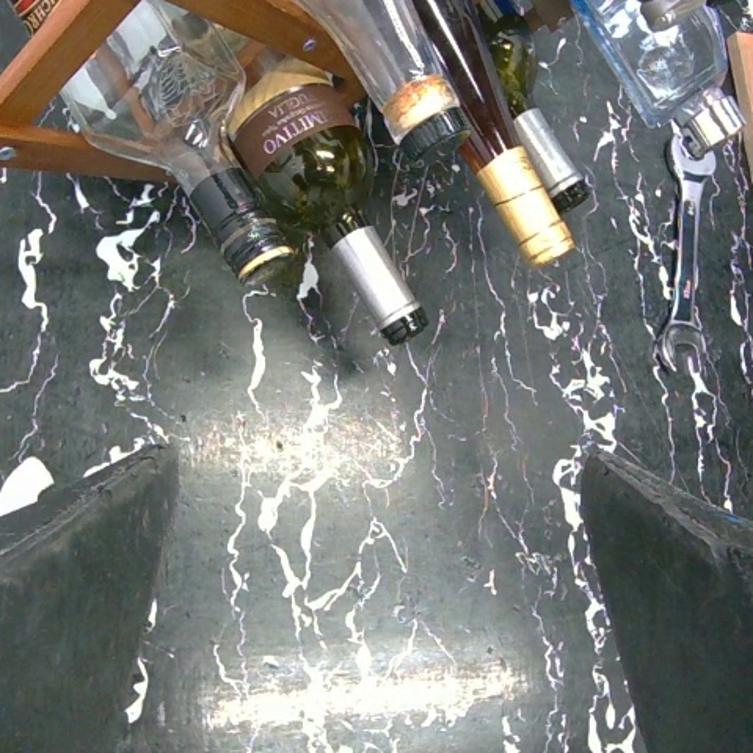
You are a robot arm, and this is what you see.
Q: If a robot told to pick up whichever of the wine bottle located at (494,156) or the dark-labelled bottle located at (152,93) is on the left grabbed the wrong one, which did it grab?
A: the wine bottle
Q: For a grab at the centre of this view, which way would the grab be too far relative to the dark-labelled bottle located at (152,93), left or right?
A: right
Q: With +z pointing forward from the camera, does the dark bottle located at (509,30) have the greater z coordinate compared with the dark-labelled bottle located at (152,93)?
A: yes
